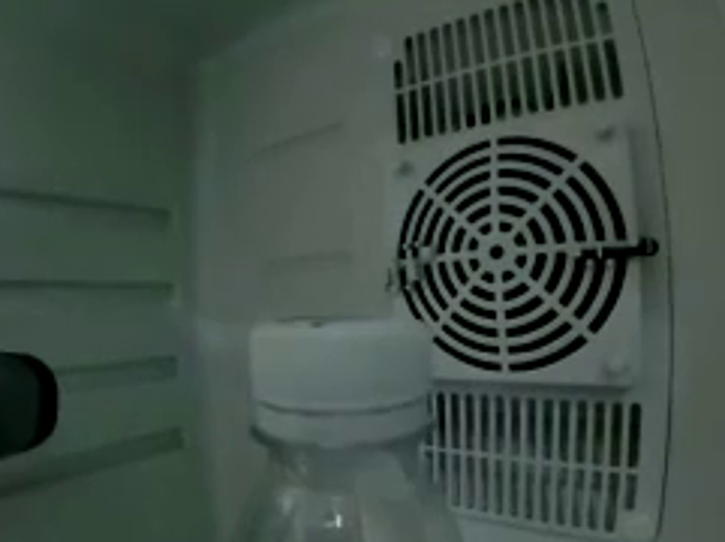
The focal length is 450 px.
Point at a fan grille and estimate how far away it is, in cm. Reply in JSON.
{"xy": [506, 263], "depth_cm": 13.8}
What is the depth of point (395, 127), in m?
0.172
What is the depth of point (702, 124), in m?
0.110
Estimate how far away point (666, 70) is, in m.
0.114
